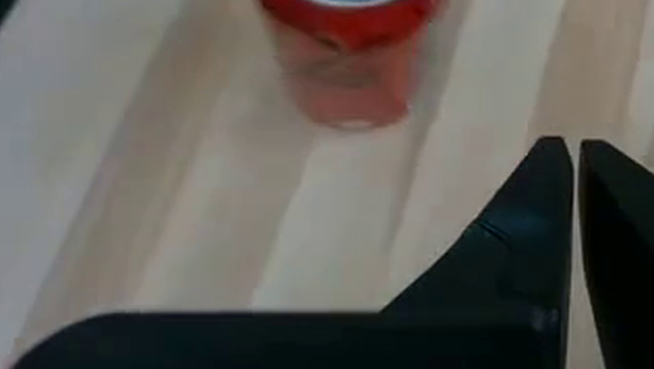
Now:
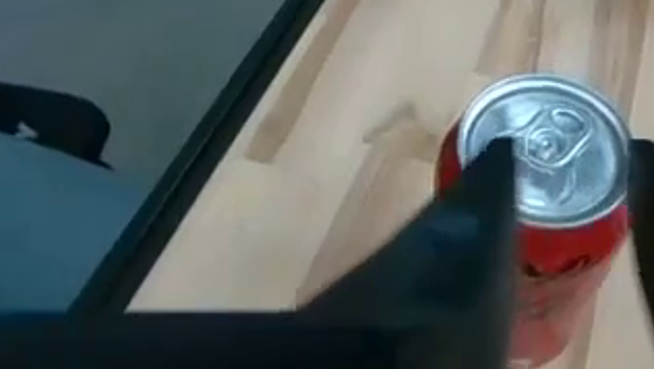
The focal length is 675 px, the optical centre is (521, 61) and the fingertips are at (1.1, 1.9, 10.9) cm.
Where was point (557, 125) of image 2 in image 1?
out of view
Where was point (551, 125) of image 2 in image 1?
out of view
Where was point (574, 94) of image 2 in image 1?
out of view
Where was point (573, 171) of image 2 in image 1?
out of view
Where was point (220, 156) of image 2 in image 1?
out of view
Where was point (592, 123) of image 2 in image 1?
out of view
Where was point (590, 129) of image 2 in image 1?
out of view
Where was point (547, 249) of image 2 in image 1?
[347, 25]
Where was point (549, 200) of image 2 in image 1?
out of view
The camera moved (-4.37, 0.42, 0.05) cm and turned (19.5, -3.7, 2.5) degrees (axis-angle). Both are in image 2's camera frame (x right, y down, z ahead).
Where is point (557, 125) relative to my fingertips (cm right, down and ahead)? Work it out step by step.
Match in image 1: out of view, so can't triangulate
Depth ≈ 20.5 cm
Right of the camera = (x − centre x) × depth / focal length = (557 − 521) × 20.5 / 675 = 1.1 cm
Down from the camera = (y − centre y) × depth / focal length = (125 − 61) × 20.5 / 675 = 1.9 cm
Offset = (right, down, depth) − fingertips = (1.1, 1.9, 20.5) − (1.1, 1.9, 10.9) = (0.0, 0.0, 9.6) cm
Would the fingertips close on that exact spot? no
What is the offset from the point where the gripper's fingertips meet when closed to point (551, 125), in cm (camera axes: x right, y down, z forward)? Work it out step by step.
Match in image 1: out of view, so can't triangulate
Depth ≈ 20.5 cm
Right of the camera = (x − centre x) × depth / focal length = (551 − 521) × 20.5 / 675 = 0.9 cm
Down from the camera = (y − centre y) × depth / focal length = (125 − 61) × 20.5 / 675 = 1.9 cm
Offset = (right, down, depth) − fingertips = (0.9, 1.9, 20.5) − (1.1, 1.9, 10.9) = (-0.2, 0.0, 9.6) cm
Would the fingertips close on that exact spot? no
